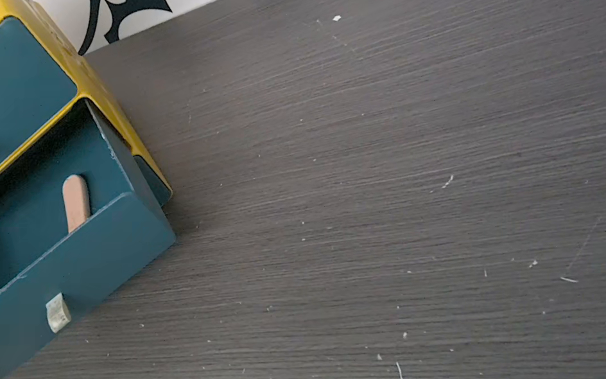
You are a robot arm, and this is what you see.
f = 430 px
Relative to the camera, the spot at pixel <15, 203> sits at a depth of 34.2 centimetres.
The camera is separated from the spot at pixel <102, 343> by 35.9 centimetres.
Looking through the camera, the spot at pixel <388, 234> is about 34.8 centimetres away.
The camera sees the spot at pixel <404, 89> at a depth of 41.2 centimetres.
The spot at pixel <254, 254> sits 36.8 centimetres from the camera.
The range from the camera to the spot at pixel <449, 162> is 36.6 centimetres.
